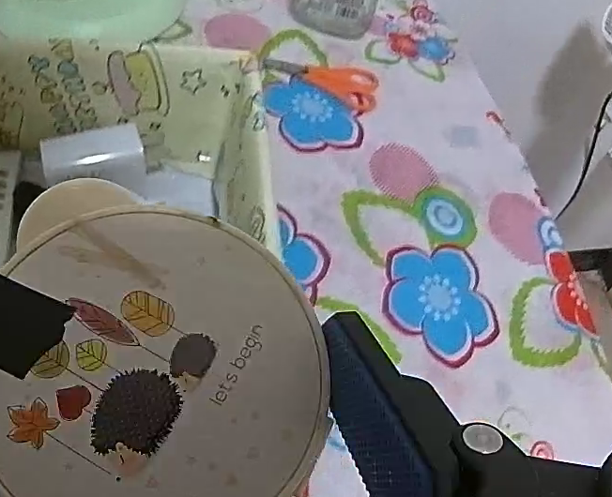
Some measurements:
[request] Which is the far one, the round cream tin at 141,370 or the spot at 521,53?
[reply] the spot at 521,53
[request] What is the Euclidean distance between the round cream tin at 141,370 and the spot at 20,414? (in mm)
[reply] around 25 millimetres
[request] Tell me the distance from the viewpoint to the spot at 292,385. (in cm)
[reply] around 11.3 centimetres
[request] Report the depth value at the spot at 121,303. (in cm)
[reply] around 10.9 centimetres
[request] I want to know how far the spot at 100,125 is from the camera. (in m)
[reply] around 0.312 metres
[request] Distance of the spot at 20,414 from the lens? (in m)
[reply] around 0.096 metres
